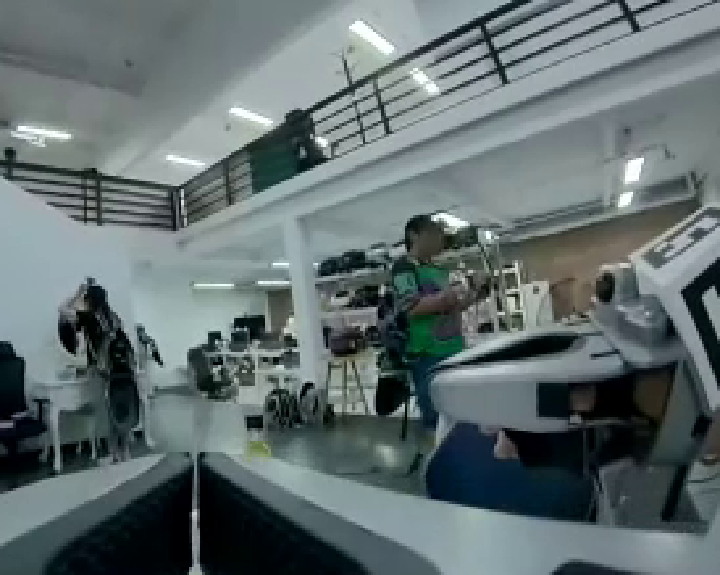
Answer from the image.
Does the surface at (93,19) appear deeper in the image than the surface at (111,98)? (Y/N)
N
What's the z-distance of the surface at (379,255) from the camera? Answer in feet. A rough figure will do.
14
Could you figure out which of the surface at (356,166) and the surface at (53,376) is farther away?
surface at (356,166)
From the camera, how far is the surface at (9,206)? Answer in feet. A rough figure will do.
8
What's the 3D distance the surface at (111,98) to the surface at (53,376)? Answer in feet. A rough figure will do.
19
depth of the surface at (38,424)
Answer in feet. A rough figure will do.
8
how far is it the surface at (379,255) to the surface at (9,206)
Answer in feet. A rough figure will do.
12
